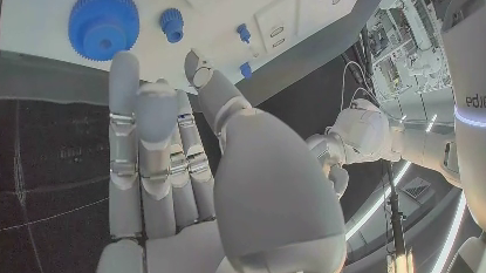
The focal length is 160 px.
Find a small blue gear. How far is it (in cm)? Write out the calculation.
Location: (171, 25)
Edge pixels: (171, 8), (171, 42)
Span in pixels = 42 - 8 = 34 px
Physical span ≈ 2.7 cm
Distance = focal length · physical span / span in pixels = 160 · 2.7 / 34 = 12.7 cm
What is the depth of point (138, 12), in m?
0.116
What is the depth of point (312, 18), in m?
0.234
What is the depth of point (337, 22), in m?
0.299
